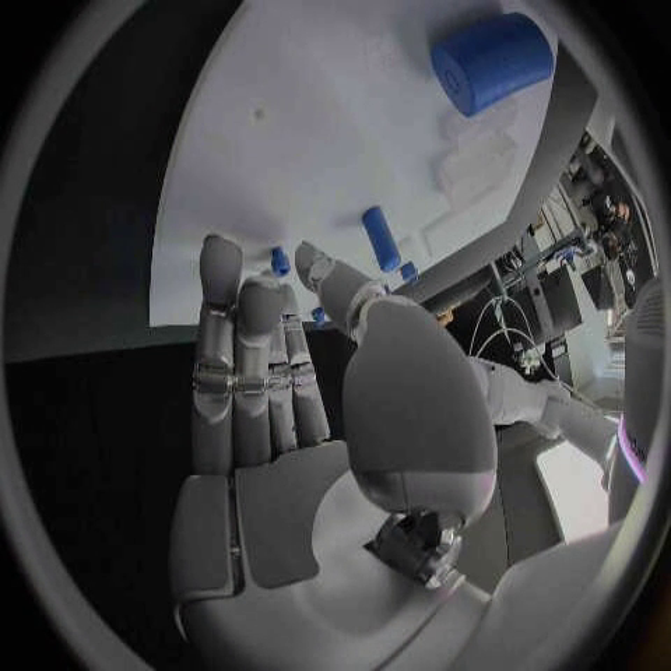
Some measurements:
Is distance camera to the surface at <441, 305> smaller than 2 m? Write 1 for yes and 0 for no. 1
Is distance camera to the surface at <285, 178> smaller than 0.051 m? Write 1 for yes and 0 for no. 0
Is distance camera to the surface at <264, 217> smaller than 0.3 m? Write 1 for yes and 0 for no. 1
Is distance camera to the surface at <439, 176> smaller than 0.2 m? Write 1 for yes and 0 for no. 1
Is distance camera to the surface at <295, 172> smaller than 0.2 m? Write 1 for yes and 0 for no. 1
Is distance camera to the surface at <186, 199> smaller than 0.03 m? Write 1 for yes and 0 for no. 0
